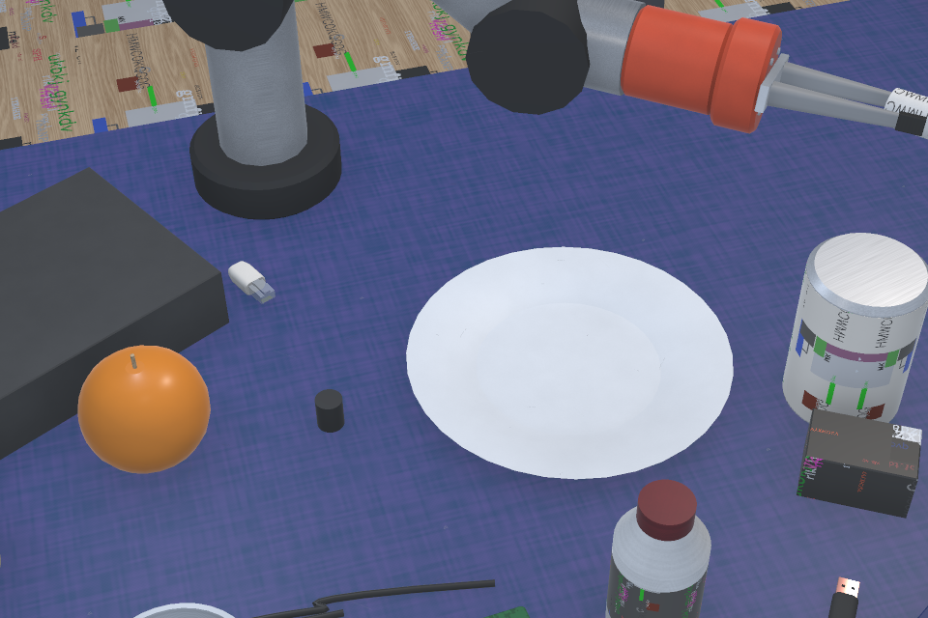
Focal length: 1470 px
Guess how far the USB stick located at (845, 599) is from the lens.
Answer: 82 centimetres
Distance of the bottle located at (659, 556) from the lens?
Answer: 75 centimetres
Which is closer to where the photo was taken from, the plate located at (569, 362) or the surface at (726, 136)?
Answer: the plate located at (569, 362)
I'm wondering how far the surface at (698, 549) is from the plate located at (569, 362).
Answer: 23 centimetres
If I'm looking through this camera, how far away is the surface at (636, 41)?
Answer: 99 centimetres
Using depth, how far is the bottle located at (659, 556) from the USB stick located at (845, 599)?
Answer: 14 centimetres
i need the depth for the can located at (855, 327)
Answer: 86 centimetres
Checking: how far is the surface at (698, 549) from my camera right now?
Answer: 76 centimetres
